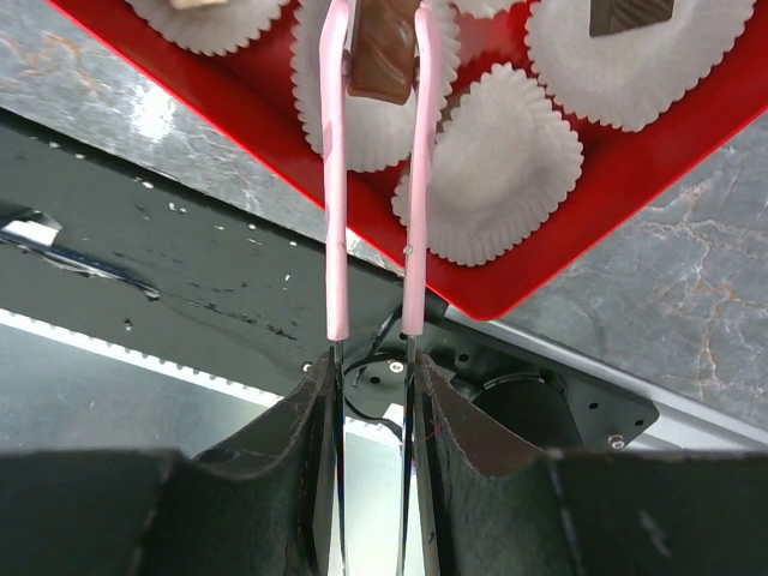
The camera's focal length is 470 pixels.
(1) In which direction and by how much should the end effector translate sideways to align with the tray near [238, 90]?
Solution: The TCP must translate sideways to align with the tray near [238, 90], by 2.2 in left.
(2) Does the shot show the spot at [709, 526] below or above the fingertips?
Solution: The spot at [709, 526] appears below the fingertips in the shot.
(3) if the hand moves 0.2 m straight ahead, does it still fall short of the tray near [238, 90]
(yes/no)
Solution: no
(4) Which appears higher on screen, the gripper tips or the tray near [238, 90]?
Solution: The tray near [238, 90] is higher in the image.
